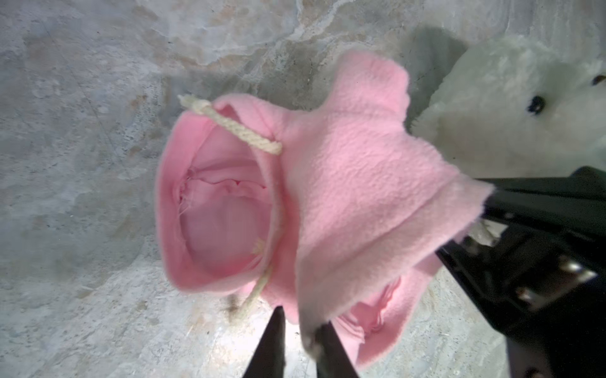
Camera-to-pixel (80,29) range?
A: 31.3 centimetres
B: 14.4 centimetres
C: 9.8 centimetres
D: 21.2 centimetres

B

Say whether the small pink shirt seen at (344,183) sits closer to the lens than pixel (522,142) does.
A: Yes
B: No

A

Report the depth value at pixel (287,86).
A: 5.2 centimetres
B: 2.8 centimetres
C: 9.9 centimetres
D: 18.6 centimetres

D

Estimate how far from the lens pixel (222,195) is.
A: 14.5 centimetres
B: 8.2 centimetres

A

In terms of distance from the camera, by what margin does pixel (492,74) exceed pixel (66,147)?
A: 2.8 centimetres
B: 9.8 centimetres
C: 4.2 centimetres
D: 6.4 centimetres

A

